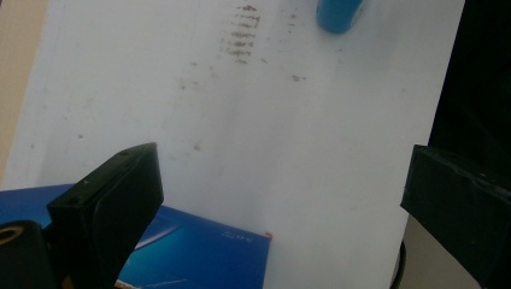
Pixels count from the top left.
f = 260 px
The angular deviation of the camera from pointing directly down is 6°.
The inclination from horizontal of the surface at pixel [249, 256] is 89°.
